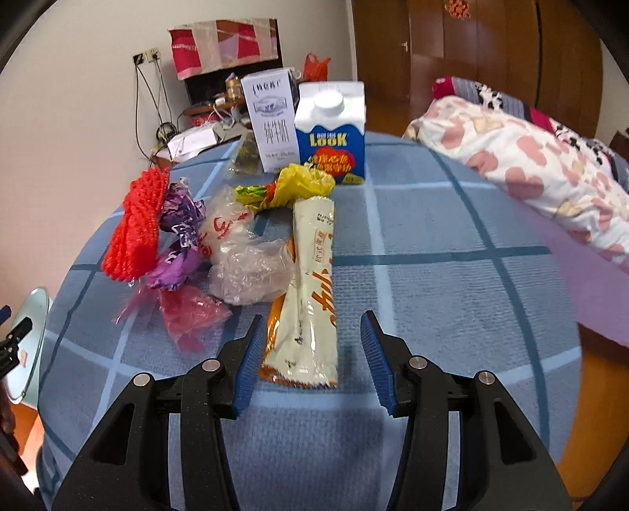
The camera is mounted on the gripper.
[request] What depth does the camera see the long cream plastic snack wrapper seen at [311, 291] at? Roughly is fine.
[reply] 15 centimeters
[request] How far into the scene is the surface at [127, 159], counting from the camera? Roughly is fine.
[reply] 101 centimeters
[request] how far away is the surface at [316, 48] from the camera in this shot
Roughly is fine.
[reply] 203 centimeters
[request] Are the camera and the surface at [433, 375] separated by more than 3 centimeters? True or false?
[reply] true
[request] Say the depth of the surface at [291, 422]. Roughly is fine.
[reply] 11 centimeters
